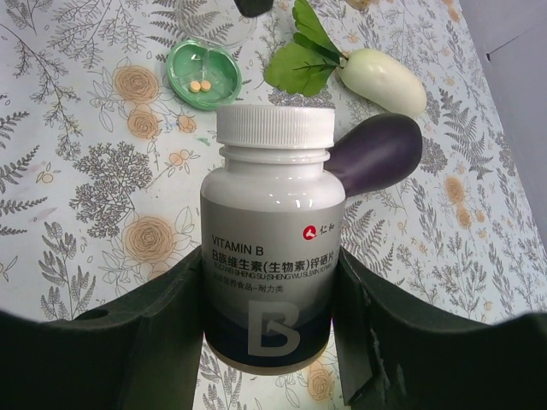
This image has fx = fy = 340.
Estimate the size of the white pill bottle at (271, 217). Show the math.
True span ~ 8.6 cm
Edge pixels: (267, 373), (275, 107)
Span in the image = sqrt((275 - 267)**2 + (373 - 107)**2) = 266 px
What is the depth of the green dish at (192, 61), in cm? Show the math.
True span ~ 7.2 cm
Edge pixels: (166, 65), (240, 88)
Span in the image = sqrt((240 - 166)**2 + (88 - 65)**2) = 77 px
Distance = focal length * true span / span in the image = 340 * 7.2 / 77 = 31.8 cm
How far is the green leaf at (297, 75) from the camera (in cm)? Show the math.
True span ~ 5.5 cm
Edge pixels: (290, 93), (310, 50)
Span in the image = sqrt((310 - 290)**2 + (93 - 50)**2) = 47 px
Distance = focal length * true span / span in the image = 340 * 5.5 / 47 = 39.8 cm
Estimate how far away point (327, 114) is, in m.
0.102
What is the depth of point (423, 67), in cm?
51.5
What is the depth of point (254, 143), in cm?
9.7
